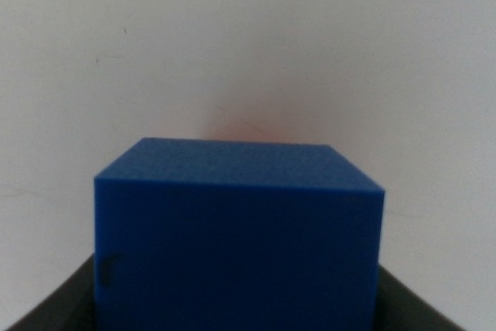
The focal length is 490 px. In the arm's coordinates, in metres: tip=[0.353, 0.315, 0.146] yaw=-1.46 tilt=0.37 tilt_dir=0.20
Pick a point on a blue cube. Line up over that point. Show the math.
Blue cube: pixel (235, 246)
Where the gripper would land: (223, 291)
Gap right in the picture ≈ 0.003 m
Gap up in the picture ≈ 0.014 m
Picture right, in the arm's axes = (cos(yaw), sin(yaw)) = (cos(-1.46), sin(-1.46)) = (0.111, -0.994)
Picture up, in the arm's axes = (-sin(yaw), cos(yaw)) = (0.994, 0.111)
Move = gap right * picture right + gap up * picture up = 0.003 * (0.111, -0.994) + 0.014 * (0.994, 0.111) = (0.014, -0.001) m
Goal = tip + move = (0.353, 0.315) + (0.014, -0.001) = (0.367, 0.314) m
Distance to move = sqrt(0.014^2 + (-0.001)^2) = 0.014 m
Lined up before the move (within 0.02 m)? 0.014 < 0.02, so yes
